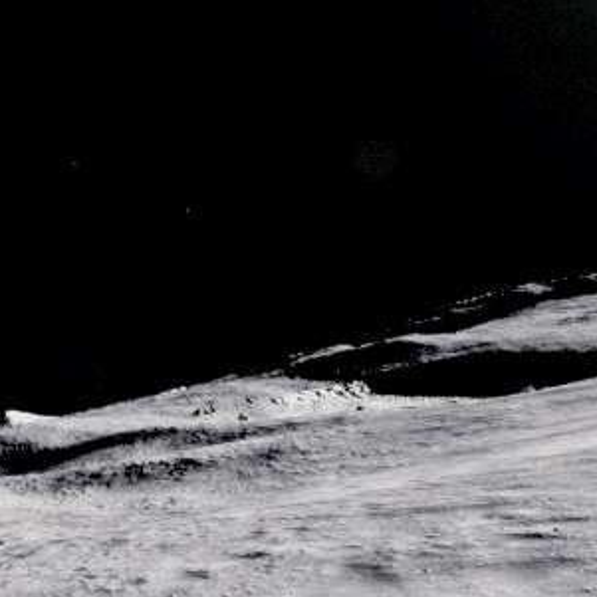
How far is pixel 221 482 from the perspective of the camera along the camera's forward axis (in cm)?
5062

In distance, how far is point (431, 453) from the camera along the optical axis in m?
43.7

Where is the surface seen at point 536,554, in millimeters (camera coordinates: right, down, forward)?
(2434, 2655, 7044)

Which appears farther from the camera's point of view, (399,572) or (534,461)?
(534,461)

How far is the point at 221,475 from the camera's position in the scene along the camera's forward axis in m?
55.2

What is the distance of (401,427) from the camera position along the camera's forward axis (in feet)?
209

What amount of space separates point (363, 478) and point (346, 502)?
19532 millimetres

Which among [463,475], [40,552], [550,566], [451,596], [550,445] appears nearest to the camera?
[451,596]

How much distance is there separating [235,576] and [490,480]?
802cm

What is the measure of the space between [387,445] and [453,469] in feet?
102

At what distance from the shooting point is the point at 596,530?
769cm

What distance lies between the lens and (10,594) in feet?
28.8

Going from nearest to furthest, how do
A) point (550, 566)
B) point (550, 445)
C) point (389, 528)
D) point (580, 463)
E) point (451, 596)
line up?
1. point (451, 596)
2. point (550, 566)
3. point (389, 528)
4. point (580, 463)
5. point (550, 445)

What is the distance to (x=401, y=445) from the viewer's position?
172 ft

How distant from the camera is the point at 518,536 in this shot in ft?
25.9

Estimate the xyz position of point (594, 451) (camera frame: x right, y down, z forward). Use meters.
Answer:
(7.51, 3.91, 17.35)

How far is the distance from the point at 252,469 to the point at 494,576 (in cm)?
5047

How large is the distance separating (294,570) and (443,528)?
244cm

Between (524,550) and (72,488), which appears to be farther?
(72,488)

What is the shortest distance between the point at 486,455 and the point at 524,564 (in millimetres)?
22645

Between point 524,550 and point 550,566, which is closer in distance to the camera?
point 550,566

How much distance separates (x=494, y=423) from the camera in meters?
55.3

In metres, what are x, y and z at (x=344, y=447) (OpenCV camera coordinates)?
(3.75, 13.23, 58.14)
